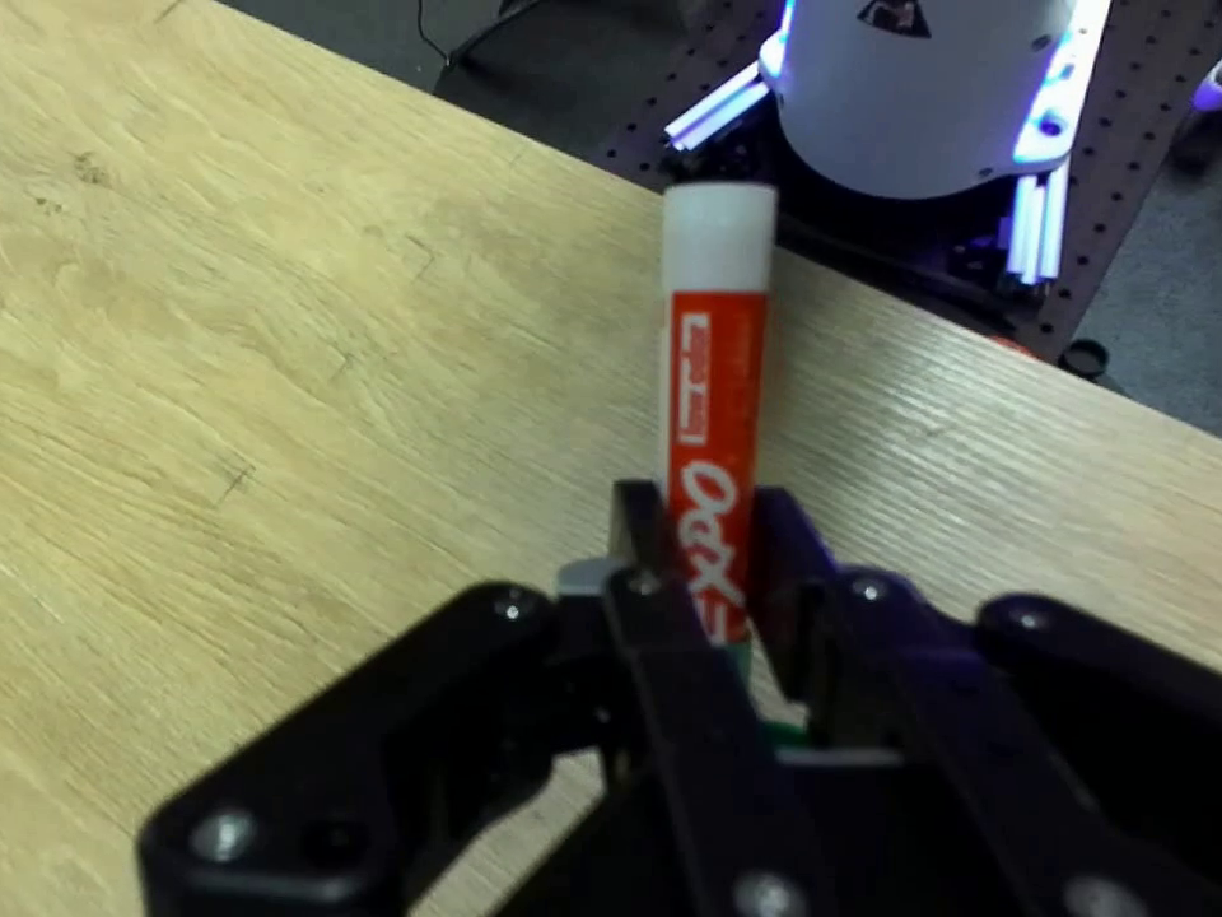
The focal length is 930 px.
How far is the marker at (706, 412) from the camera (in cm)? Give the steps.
Actual span ≈ 1.6 cm
Opposite edges: (661, 410), (757, 416)
Span in the image = √((757 − 661)² + (416 − 410)²) = 96 px
Depth = focal length × actual span ÷ span in the image = 930 × 1.6 ÷ 96 = 15.5 cm
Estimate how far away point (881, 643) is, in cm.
11.1
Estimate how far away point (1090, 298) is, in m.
0.512
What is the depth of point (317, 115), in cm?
44.2
